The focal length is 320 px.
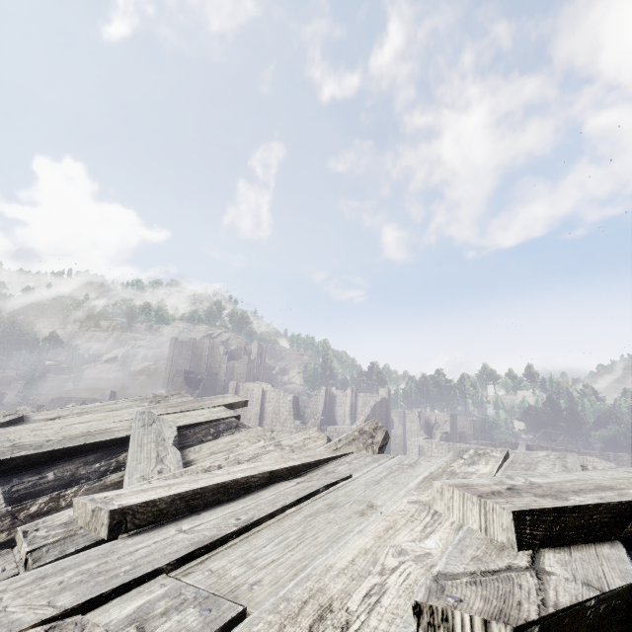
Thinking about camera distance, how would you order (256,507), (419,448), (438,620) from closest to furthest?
(438,620), (256,507), (419,448)

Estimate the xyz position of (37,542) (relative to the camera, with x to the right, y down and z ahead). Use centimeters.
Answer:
(-208, 169, 236)

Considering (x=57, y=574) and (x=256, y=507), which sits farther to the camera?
(x=256, y=507)

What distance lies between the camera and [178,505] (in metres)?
2.22

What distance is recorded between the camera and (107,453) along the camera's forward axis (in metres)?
3.95

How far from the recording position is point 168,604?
1231 millimetres

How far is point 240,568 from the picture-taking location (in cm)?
154

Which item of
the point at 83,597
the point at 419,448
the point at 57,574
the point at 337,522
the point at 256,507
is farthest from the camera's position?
the point at 419,448

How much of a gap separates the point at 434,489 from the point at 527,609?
88 cm

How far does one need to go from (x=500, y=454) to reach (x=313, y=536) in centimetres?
253

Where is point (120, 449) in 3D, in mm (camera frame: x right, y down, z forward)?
(-2517, 1727, 4078)

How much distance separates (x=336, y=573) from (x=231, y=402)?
526 centimetres

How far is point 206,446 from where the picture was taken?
14.3 ft

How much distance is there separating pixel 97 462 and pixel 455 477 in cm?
394

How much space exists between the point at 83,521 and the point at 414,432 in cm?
5035

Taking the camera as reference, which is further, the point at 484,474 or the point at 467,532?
the point at 484,474

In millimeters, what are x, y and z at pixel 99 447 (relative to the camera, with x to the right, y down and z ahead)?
(-2746, 1670, 4004)

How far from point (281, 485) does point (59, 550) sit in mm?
1671

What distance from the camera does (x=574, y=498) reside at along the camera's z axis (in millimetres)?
1403

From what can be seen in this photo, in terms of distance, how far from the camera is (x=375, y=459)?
3.72m

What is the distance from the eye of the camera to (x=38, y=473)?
11.2 feet

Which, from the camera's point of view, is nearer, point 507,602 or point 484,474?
point 507,602

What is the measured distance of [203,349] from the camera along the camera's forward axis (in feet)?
241
